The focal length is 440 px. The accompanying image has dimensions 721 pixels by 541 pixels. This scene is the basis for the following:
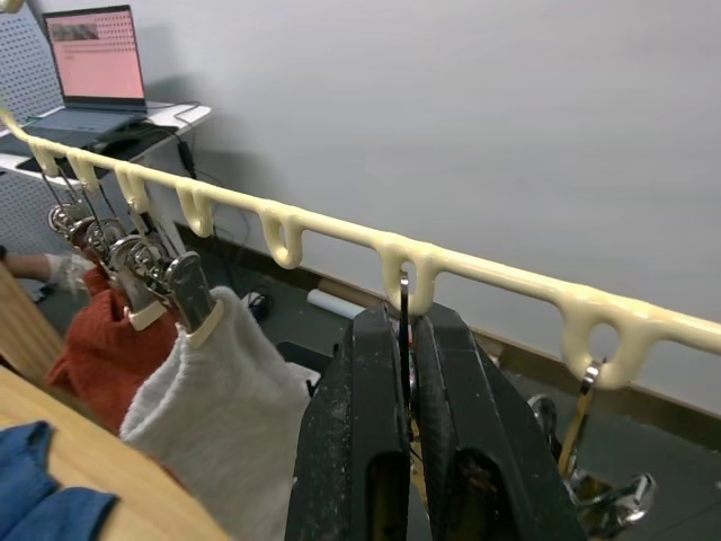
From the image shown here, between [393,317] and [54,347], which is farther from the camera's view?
[54,347]

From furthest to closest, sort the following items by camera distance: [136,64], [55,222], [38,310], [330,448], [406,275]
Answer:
[136,64] → [38,310] → [55,222] → [406,275] → [330,448]

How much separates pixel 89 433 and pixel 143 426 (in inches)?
9.78

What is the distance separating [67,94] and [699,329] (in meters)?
1.495

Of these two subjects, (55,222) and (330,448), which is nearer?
(330,448)

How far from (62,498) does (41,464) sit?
0.136 feet

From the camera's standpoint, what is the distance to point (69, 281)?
1016mm

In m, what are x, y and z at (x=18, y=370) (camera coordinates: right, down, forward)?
(-0.349, 0.103, 0.436)

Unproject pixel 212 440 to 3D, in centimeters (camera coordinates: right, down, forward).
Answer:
(-6.9, 7.9, 19.9)

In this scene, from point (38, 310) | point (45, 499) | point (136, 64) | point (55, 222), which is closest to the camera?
point (55, 222)

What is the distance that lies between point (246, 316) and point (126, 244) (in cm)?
6.1

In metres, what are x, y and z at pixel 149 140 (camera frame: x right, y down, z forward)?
(-0.467, -0.282, 0.949)

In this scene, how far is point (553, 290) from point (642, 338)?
1.6cm

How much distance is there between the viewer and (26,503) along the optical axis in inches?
12.54

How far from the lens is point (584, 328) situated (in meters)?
0.077

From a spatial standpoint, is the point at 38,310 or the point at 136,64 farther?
the point at 136,64

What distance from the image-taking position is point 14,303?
411mm

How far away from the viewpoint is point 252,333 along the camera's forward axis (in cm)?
21.0

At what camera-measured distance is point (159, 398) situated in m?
0.182

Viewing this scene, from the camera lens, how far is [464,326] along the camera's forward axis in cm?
8.5

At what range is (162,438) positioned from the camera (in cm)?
18.2

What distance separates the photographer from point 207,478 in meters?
0.202
